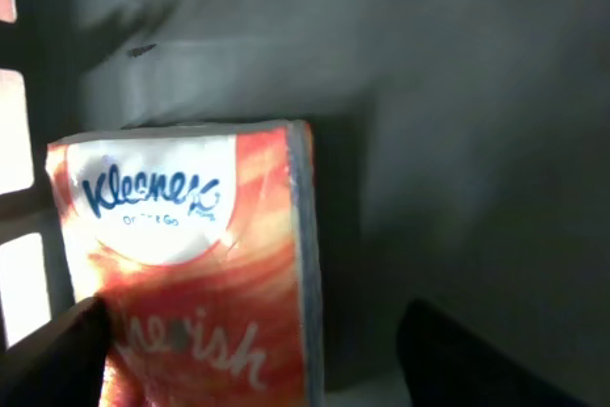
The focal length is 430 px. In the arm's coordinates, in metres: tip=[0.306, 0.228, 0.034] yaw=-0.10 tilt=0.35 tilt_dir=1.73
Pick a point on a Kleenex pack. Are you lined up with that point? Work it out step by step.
Kleenex pack: at (194, 261)
Where the gripper would land: (245, 322)
Offset right in the picture ≈ -0.008 m
Offset up in the picture ≈ 0.019 m
Picture right, in the arm's axes = (cos(yaw), sin(yaw)) = (cos(-0.10), sin(-0.10)) = (0.995, -0.100)
Picture up, in the arm's axes = (-sin(yaw), cos(yaw)) = (0.100, 0.995)
Move = offset right × picture right + offset up × picture up = -0.008 × (0.995, -0.100) + 0.019 × (0.100, 0.995) = (-0.006, 0.020) m
New position = tip + move = (0.306, 0.228) + (-0.006, 0.020) = (0.300, 0.248) m
Length of the move = √((-0.006)² + 0.020²) = 0.021 m
Lined up (within 0.02 m)? 0.021 ≥ 0.02, so no
